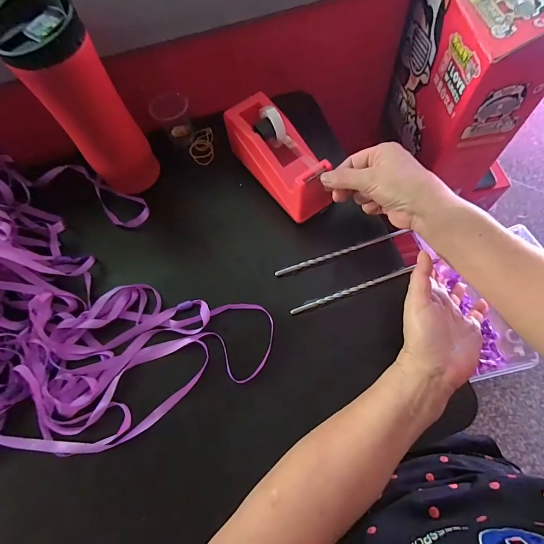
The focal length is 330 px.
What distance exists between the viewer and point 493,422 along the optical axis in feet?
3.179

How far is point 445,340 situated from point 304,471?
0.165 m

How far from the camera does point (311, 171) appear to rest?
35.8 centimetres

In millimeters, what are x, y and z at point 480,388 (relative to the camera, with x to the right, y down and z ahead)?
(667, 373, 1004)

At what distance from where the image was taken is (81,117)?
36.7 cm

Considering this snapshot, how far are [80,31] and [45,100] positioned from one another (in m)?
0.074

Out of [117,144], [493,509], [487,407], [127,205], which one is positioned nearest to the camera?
[493,509]

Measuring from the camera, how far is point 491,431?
0.963 meters

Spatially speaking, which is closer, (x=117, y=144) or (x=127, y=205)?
(x=117, y=144)

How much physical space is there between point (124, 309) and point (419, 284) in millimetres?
316

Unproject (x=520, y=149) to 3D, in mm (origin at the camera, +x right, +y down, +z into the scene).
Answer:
(1078, -525, 1399)

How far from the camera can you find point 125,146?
0.419m

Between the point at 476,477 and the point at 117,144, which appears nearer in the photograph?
the point at 476,477

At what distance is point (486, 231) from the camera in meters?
0.279

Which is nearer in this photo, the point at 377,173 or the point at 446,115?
the point at 377,173

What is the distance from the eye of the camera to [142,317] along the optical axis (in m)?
0.384

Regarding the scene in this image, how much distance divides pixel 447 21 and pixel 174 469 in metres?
1.246

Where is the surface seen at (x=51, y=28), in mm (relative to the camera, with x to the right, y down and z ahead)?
(-193, -214, 320)

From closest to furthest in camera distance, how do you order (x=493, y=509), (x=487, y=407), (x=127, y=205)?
(x=493, y=509)
(x=127, y=205)
(x=487, y=407)

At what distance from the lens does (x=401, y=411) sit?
0.269 metres

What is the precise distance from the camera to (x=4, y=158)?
0.488 m

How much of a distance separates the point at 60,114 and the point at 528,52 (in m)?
0.482

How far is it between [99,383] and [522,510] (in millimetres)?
413
